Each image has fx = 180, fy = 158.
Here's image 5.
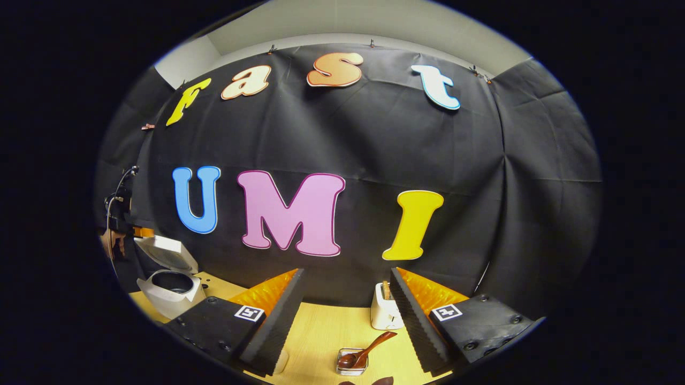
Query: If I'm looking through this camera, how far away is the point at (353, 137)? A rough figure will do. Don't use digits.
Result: Fifty-one centimetres.
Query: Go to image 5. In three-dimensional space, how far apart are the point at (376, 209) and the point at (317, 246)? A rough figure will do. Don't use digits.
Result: Twenty-five centimetres.
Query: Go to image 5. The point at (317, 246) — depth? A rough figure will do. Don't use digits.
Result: Fifty-seven centimetres.
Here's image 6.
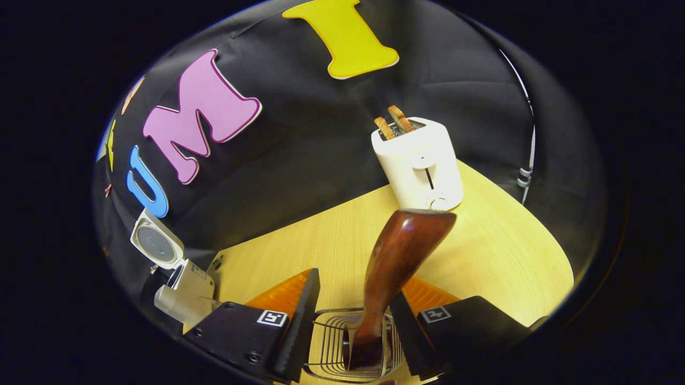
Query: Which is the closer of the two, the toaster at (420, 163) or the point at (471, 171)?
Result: The toaster at (420, 163).
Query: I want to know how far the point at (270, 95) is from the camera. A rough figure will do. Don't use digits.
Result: Twenty-eight centimetres.
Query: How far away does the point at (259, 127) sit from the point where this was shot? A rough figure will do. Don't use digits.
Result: Thirty-three centimetres.
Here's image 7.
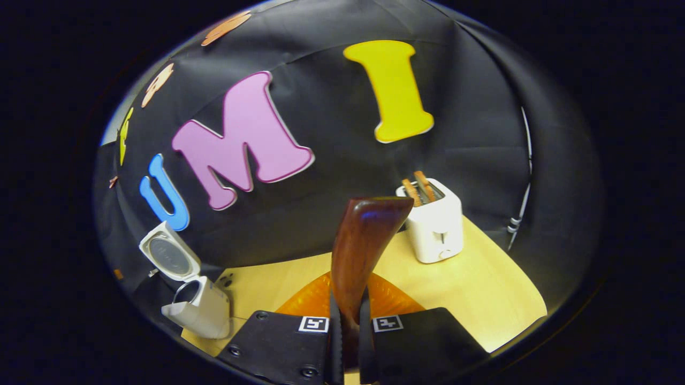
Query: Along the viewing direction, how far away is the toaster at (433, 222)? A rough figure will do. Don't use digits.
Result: Thirty-two centimetres.
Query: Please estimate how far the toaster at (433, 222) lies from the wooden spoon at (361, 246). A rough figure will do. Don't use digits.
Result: Thirty centimetres.
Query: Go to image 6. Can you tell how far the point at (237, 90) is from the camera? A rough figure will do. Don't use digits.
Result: Twenty-five centimetres.
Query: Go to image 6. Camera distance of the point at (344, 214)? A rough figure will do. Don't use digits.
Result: Forty-eight centimetres.
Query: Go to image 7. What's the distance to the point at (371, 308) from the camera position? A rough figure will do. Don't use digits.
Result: Eight centimetres.
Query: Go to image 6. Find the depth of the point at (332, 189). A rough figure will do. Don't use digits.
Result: Forty-nine centimetres.
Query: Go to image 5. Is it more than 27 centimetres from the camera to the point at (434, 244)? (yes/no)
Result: Yes.
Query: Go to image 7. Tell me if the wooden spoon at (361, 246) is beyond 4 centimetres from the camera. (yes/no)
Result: Yes.
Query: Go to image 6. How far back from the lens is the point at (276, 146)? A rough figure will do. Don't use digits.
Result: Thirty-seven centimetres.
